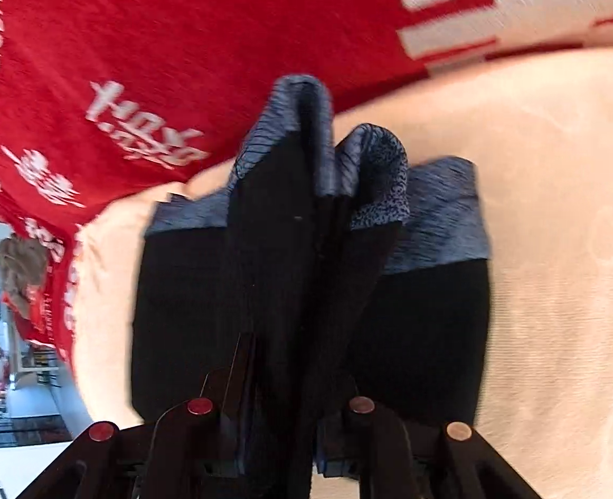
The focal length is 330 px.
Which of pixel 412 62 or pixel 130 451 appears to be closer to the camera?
pixel 130 451

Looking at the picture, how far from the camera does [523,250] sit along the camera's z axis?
14.5cm

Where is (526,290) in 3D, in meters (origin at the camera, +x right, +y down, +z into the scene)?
(0.117, 0.020, 0.141)

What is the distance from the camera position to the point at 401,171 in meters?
0.144

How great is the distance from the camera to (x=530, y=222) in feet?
0.470

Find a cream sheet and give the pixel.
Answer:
(574, 229)

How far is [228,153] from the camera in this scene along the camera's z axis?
325mm

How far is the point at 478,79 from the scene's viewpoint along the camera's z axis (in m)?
0.163

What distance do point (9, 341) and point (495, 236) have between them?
432.6cm

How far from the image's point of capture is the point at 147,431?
68 mm

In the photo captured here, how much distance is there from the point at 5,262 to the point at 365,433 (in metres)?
1.755

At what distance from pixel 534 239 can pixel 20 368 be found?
4.735 meters

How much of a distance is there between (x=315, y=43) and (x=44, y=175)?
1.836ft

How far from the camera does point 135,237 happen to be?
46.8 cm

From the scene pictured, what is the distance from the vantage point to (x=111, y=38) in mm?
179

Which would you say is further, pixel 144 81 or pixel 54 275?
pixel 54 275

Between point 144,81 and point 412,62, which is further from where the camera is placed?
point 144,81

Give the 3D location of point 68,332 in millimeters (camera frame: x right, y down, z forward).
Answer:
(-698, 244, 745)

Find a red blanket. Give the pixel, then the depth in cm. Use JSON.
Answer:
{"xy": [157, 23], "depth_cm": 16.8}
